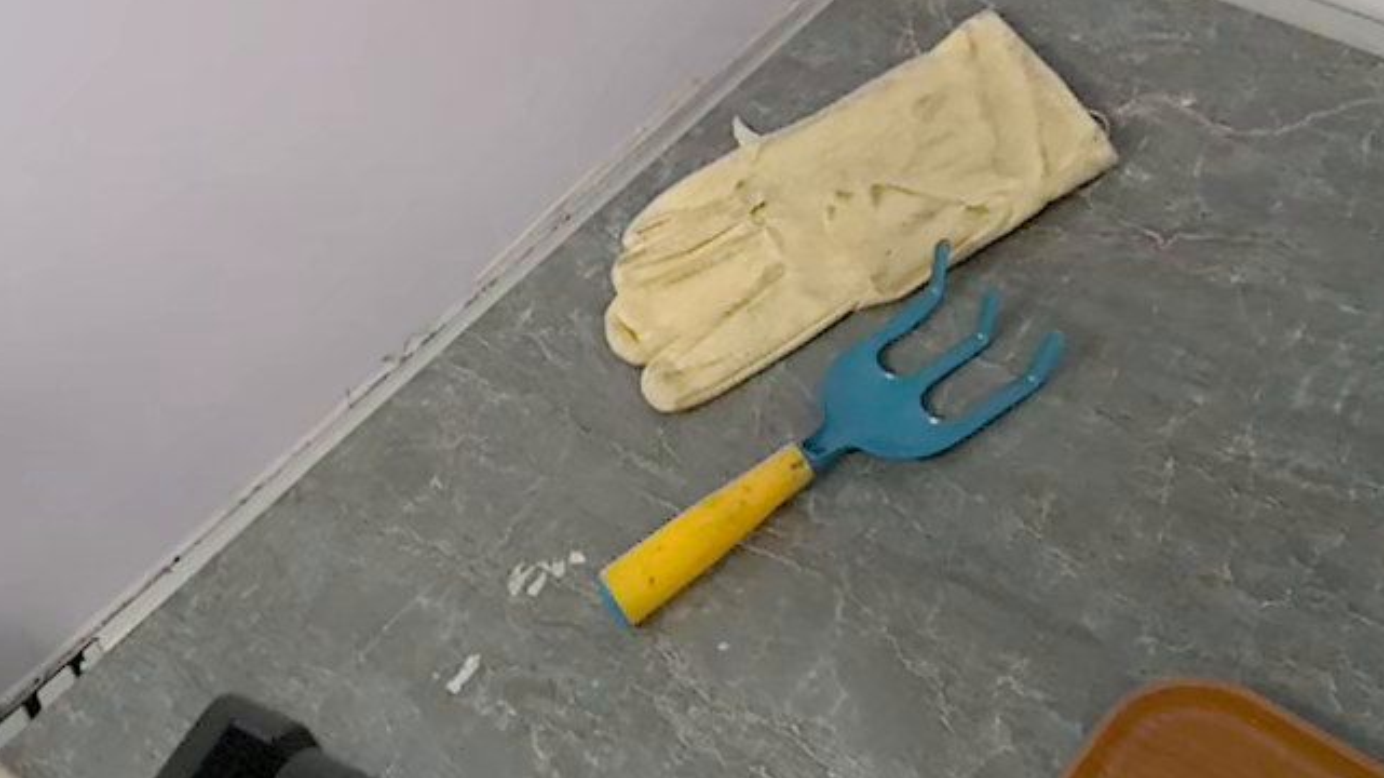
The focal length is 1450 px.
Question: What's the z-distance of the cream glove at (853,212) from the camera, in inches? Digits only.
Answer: 27.7

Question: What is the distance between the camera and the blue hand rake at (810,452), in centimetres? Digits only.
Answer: 62.9

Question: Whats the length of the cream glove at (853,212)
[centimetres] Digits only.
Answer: 24.7

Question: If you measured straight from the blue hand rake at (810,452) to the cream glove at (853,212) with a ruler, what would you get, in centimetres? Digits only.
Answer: 13.1

